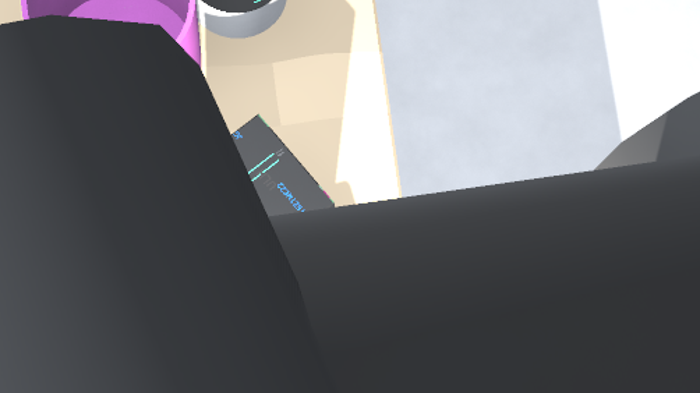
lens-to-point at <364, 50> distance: 103.4 centimeters
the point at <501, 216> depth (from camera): 32.8 centimeters
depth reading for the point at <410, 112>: 185.7 centimeters
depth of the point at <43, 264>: 22.6 centimeters
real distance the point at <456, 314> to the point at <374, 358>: 2.4 centimeters
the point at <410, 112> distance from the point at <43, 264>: 163.7 centimeters
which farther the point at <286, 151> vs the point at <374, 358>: The point at <286, 151>
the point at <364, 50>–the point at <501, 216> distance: 71.2 centimeters
